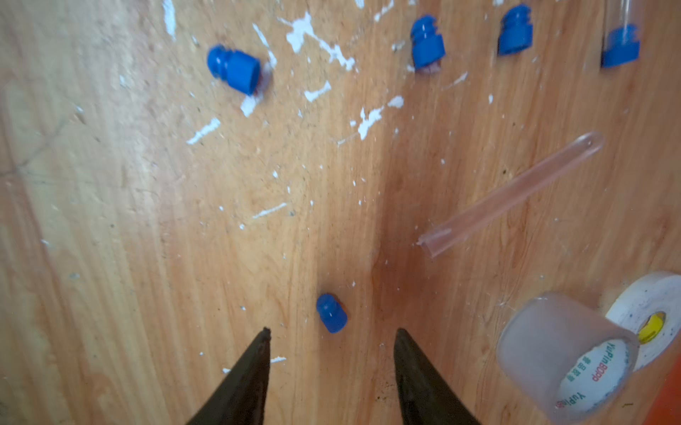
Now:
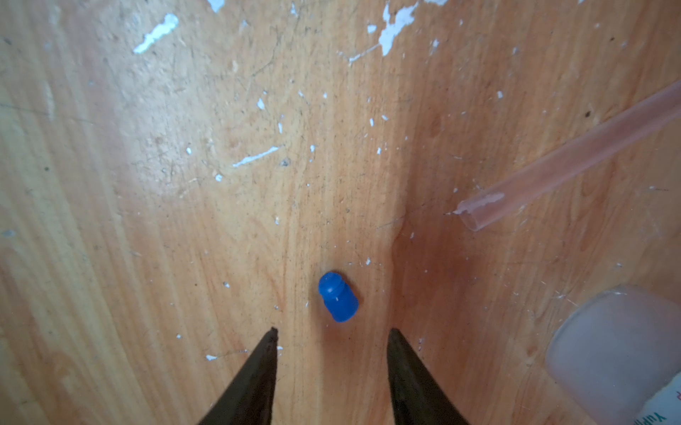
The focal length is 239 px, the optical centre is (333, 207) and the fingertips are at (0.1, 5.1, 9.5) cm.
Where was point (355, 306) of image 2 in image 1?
[344, 320]
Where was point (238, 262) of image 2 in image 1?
[253, 290]
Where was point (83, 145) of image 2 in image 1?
[142, 207]
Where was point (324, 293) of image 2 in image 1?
[320, 310]
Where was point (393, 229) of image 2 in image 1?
[372, 258]
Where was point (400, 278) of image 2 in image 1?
[379, 296]
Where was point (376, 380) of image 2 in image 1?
[362, 382]
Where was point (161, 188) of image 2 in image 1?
[197, 236]
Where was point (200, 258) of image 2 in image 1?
[223, 287]
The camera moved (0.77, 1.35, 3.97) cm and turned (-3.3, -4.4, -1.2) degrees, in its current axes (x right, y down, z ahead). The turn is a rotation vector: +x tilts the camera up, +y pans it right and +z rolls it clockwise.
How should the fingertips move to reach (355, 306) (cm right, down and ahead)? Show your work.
Same point in image 1: (344, 320)
Lens distortion: small
With the camera's turn undone = (344, 320) rotated by (3.3, 4.4, 1.2) degrees = (360, 305)
Disparity in x = 360 − 355 = 5 px, too small to triangulate
Depth by eye ≈ 12.5 cm
Right of the camera ≈ 1.2 cm
Down from the camera ≈ 4.9 cm
Offset = (right, down, depth) − fingertips = (1.2, 4.9, 12.5) − (0.1, 5.1, 9.5) = (1.1, -0.2, 3.0) cm
Between the fingers? no
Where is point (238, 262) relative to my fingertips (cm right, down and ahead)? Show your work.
Same point in image 1: (253, 290)
Lens distortion: small
With the camera's turn undone = (253, 290) rotated by (3.3, 4.4, 1.2) degrees = (273, 272)
Disparity in x = 273 − 238 = 35 px
Pixels from centre = 273 − 333 = -60 px
Depth = (focal length × move right − pixels from centre × move ahead) / disparity = (239 × 0.77 − (-60) × 3.97) / 35 = (184.03 − (-238.2)) / 35 = 422.23 / 35 = 12.1 cm
Right of the camera ≈ -4.8 cm
Down from the camera ≈ 2.6 cm
Offset = (right, down, depth) − fingertips = (-4.8, 2.6, 12.1) − (0.1, 5.1, 9.5) = (-4.9, -2.5, 2.6) cm
Between the fingers? no
